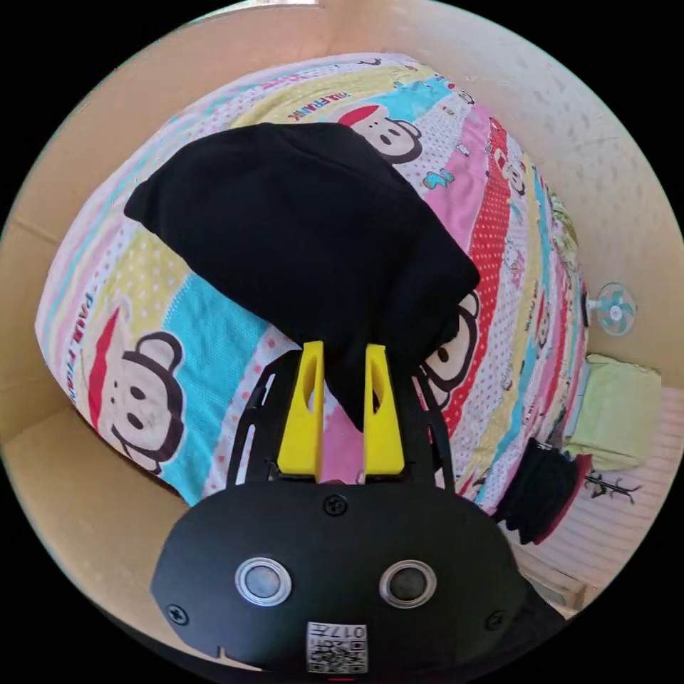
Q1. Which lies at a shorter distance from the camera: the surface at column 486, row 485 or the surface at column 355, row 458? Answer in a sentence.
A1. Between the surface at column 355, row 458 and the surface at column 486, row 485, the nearer to the camera turns out to be the surface at column 355, row 458.

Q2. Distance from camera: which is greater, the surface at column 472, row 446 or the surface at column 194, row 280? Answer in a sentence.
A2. Comparing the surface at column 472, row 446 with the surface at column 194, row 280, the object at greater depth is the surface at column 472, row 446.

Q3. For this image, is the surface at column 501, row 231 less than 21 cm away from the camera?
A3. no

